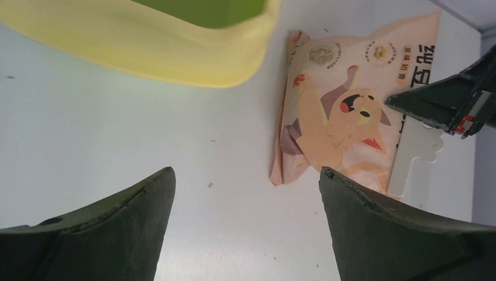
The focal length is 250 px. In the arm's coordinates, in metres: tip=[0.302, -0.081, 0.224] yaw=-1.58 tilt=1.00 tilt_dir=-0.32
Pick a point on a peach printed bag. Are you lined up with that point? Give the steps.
Peach printed bag: at (340, 132)
Going straight down, the gripper lands at: (180, 162)
Error right in the image ≈ 0.201 m
Error up in the image ≈ 0.040 m
Image right, in the arm's axes = (cos(yaw), sin(yaw)) = (cos(-1.58), sin(-1.58)) = (-0.009, -1.000)
Image up, in the arm's axes = (-sin(yaw), cos(yaw)) = (1.000, -0.009)
Move = error right * image right + error up * image up = 0.201 * (-0.009, -1.000) + 0.040 * (1.000, -0.009) = (0.038, -0.201) m
New position = tip + move = (0.302, -0.081) + (0.038, -0.201) = (0.340, -0.282) m
Length of the move = sqrt(0.038^2 + (-0.201)^2) = 0.205 m
Lined up (within 0.02 m)? 0.205 >= 0.02, so no
